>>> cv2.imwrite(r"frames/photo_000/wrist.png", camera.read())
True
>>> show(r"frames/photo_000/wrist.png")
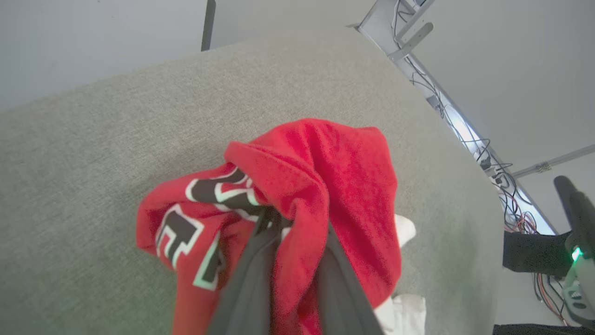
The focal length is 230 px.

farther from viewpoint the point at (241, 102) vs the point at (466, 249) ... the point at (466, 249)
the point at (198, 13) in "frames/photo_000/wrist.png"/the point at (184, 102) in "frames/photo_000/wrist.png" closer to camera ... the point at (184, 102) in "frames/photo_000/wrist.png"
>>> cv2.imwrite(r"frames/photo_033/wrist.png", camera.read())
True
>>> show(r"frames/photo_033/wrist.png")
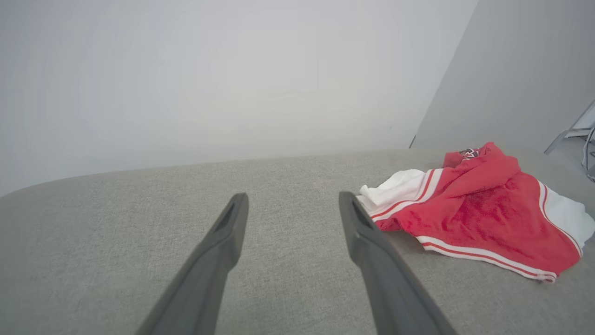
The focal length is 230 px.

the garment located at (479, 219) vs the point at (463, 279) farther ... the garment located at (479, 219)
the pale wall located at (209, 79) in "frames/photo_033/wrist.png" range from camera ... 418 mm
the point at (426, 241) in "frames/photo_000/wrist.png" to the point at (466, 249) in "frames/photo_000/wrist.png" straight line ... 94 mm
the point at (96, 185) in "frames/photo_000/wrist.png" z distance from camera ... 157 mm
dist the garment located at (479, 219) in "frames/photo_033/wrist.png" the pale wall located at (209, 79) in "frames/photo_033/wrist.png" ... 465 mm
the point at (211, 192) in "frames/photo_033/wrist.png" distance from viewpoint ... 300 mm
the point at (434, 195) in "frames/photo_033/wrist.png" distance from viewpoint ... 293 mm
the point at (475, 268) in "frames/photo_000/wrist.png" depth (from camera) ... 319 mm
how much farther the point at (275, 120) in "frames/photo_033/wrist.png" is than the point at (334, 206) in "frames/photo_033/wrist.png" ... 219 mm
